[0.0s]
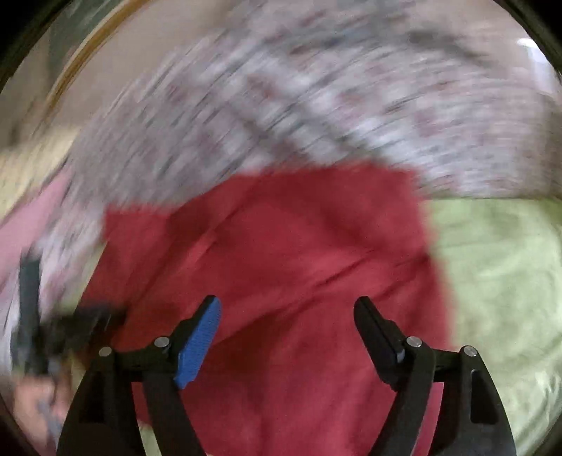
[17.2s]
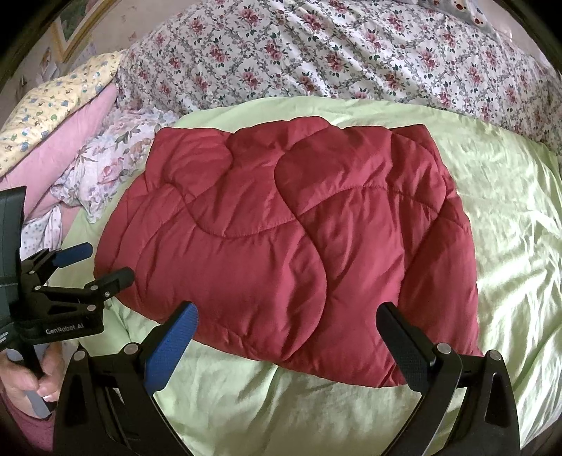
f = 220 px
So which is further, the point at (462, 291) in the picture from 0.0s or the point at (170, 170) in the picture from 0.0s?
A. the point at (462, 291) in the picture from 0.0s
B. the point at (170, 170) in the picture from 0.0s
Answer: B. the point at (170, 170) in the picture from 0.0s
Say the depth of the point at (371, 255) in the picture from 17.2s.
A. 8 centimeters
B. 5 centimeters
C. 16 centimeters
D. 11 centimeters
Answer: C. 16 centimeters
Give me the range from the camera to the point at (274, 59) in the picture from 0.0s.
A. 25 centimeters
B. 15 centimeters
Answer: A. 25 centimeters
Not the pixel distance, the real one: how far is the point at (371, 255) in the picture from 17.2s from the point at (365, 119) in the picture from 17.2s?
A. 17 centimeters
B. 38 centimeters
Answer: B. 38 centimeters
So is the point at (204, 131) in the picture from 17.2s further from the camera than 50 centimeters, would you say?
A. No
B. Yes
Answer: A. No
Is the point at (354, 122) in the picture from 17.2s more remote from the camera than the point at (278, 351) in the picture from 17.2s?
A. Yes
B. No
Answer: A. Yes
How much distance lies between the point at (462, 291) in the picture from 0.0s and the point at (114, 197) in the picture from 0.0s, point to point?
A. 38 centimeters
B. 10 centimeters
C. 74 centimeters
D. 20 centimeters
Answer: C. 74 centimeters
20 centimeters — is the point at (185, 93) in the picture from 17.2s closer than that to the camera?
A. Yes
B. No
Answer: B. No
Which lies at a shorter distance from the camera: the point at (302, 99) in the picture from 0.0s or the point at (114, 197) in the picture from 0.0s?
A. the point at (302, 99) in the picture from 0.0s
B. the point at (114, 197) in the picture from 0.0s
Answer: A. the point at (302, 99) in the picture from 0.0s
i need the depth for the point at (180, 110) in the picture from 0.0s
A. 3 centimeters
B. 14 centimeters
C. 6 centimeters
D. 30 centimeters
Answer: D. 30 centimeters
